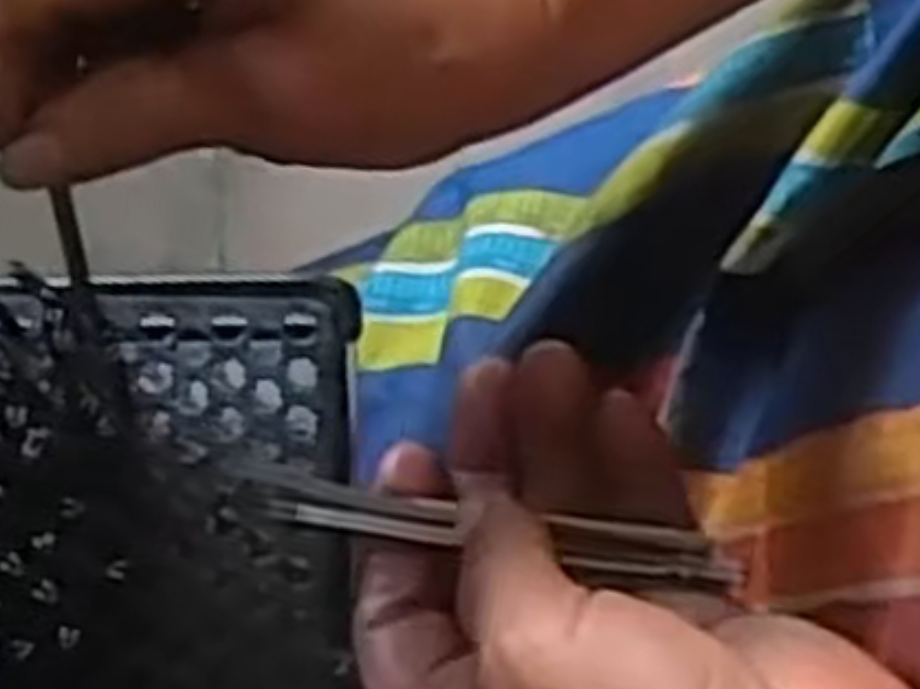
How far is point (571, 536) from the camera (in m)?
0.364
